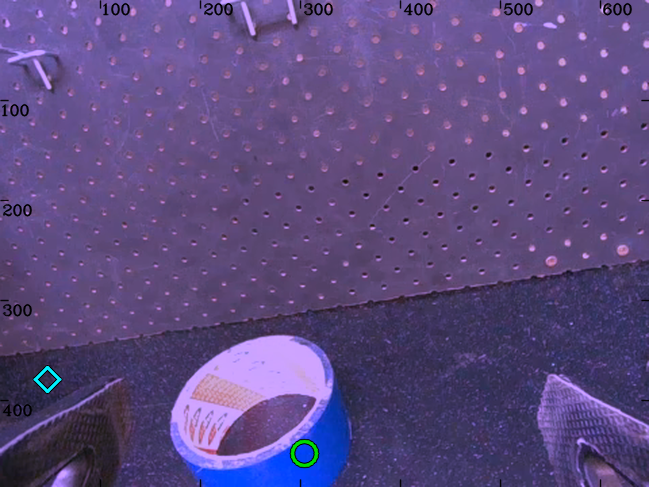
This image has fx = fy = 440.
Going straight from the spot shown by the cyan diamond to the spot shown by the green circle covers 27.2 cm.
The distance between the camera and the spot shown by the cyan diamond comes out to 37.9 cm.
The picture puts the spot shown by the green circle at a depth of 22.6 cm.
